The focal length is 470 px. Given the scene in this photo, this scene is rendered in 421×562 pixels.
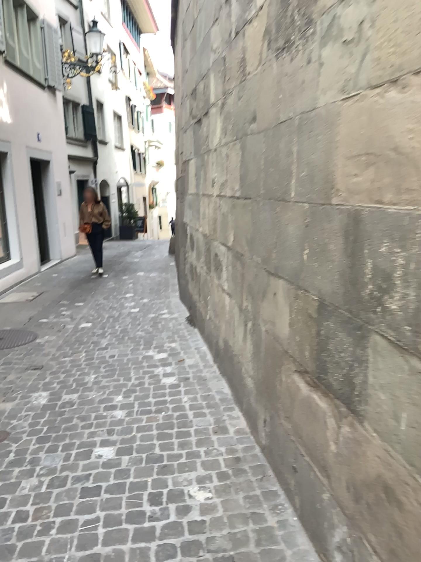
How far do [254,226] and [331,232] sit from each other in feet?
3.28

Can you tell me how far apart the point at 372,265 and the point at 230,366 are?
6.98 feet

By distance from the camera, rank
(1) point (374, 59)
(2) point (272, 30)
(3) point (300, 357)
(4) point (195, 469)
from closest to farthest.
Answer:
(1) point (374, 59)
(3) point (300, 357)
(2) point (272, 30)
(4) point (195, 469)

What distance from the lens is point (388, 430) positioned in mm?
1343

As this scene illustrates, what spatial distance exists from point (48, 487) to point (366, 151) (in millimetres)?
2153

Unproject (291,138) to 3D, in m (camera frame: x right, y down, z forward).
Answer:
(0.36, -0.60, 2.06)

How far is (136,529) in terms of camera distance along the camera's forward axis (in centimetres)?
205

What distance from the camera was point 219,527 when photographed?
2.03 meters

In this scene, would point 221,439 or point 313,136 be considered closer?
point 313,136

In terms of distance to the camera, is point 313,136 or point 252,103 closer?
point 313,136

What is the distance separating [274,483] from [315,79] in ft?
6.00

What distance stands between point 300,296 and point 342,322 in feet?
1.47

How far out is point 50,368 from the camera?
3.95 metres

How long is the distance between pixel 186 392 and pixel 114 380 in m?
0.64

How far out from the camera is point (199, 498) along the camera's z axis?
2.22 m

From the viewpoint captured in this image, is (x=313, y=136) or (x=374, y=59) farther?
(x=313, y=136)

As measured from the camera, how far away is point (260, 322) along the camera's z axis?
262cm

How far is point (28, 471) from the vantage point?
2.51 m

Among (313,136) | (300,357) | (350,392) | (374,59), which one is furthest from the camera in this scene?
(300,357)

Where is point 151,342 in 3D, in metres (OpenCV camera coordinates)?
(-0.56, 0.64, 4.48)

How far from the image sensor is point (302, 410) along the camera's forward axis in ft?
6.63

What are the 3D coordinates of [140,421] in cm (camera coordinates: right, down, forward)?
(-44, 92, 296)

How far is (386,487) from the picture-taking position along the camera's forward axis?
1.40 m
